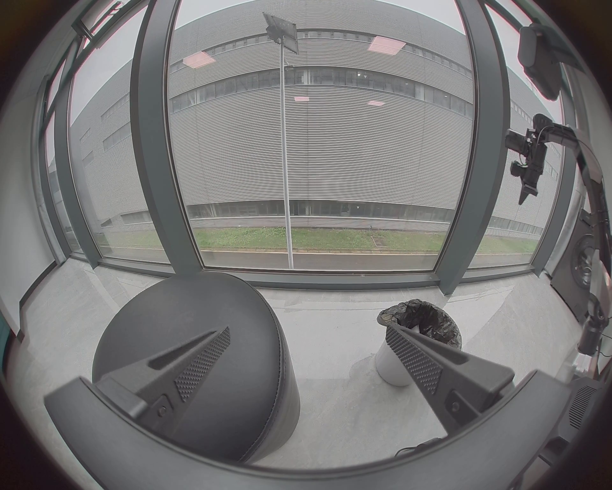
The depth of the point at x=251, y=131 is 50.7cm.
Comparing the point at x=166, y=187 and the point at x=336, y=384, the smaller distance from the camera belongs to the point at x=336, y=384.
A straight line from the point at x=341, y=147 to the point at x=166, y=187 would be 71.7cm long.
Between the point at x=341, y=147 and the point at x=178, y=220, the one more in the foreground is the point at x=341, y=147.
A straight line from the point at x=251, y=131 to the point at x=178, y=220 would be 49.7cm long.
